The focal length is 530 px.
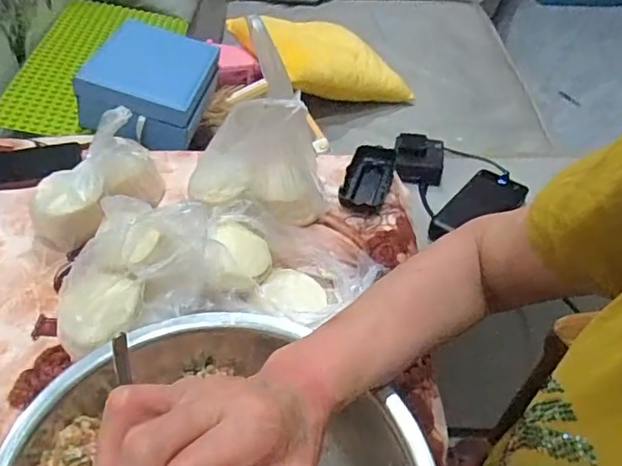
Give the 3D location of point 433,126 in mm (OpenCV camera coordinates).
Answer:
(284, -249, 1300)

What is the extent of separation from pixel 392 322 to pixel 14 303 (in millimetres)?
381

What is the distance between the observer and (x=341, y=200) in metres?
0.621

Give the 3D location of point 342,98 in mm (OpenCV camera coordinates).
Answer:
(68, -305, 1246)

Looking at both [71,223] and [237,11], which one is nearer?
[71,223]

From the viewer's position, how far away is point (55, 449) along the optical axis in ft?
1.157

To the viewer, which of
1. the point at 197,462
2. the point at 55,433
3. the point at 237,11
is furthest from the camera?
the point at 237,11

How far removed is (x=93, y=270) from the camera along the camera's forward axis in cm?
43.3

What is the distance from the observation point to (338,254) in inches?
22.10

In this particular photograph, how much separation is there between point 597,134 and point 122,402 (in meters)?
2.237

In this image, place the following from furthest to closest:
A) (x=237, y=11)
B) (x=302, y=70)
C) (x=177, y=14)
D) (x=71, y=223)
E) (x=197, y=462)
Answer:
1. (x=237, y=11)
2. (x=177, y=14)
3. (x=302, y=70)
4. (x=71, y=223)
5. (x=197, y=462)

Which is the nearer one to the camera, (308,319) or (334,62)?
(308,319)

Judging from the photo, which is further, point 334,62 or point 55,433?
point 334,62

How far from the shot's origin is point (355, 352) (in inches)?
13.87

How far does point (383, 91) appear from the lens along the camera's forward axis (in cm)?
128.8

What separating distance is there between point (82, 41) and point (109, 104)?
404mm

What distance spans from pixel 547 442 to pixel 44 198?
0.497 metres

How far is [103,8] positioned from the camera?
3.882 ft

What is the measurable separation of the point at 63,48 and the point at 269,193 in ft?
2.307

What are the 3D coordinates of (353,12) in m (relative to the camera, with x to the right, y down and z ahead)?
(0.137, -0.756, 1.892)

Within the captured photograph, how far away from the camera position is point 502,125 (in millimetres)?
1322

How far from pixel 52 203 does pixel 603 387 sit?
0.500 metres

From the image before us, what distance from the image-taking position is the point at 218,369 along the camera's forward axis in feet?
1.409
